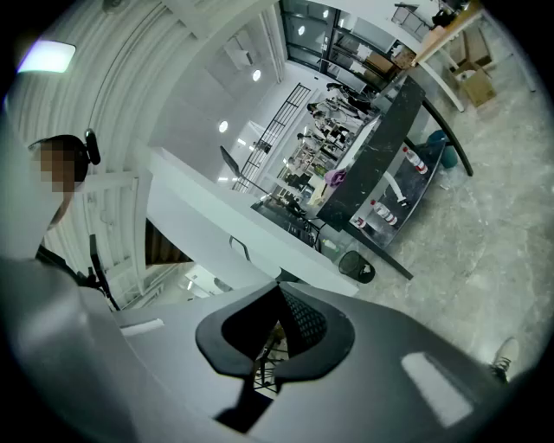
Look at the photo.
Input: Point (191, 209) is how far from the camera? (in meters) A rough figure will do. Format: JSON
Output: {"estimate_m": 1.37}
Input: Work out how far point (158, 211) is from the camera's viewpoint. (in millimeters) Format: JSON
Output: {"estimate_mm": 1381}
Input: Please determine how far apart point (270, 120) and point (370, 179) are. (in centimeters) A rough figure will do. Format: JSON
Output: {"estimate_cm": 681}
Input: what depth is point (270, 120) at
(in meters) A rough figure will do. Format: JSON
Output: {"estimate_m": 5.45}
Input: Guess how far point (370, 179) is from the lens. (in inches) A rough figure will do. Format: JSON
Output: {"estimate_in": 20}
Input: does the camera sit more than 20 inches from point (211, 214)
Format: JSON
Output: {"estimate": true}
